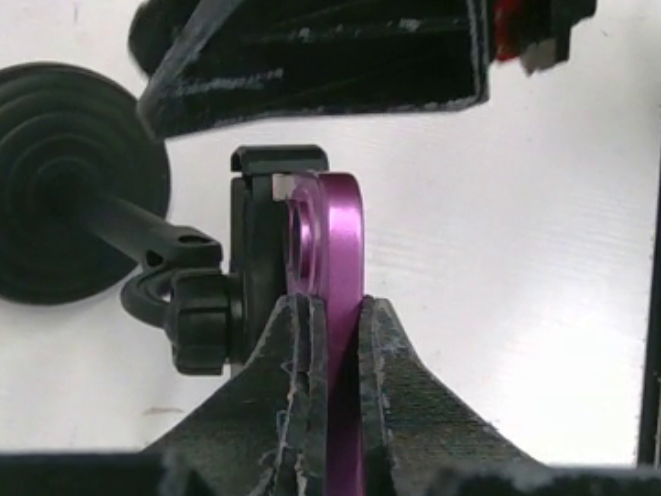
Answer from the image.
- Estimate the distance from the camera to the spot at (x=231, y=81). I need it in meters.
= 0.179
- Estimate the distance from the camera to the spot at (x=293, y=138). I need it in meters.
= 0.436
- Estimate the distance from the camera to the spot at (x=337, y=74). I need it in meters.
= 0.180
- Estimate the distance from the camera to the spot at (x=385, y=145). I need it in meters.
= 0.439
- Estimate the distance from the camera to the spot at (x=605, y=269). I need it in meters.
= 0.426
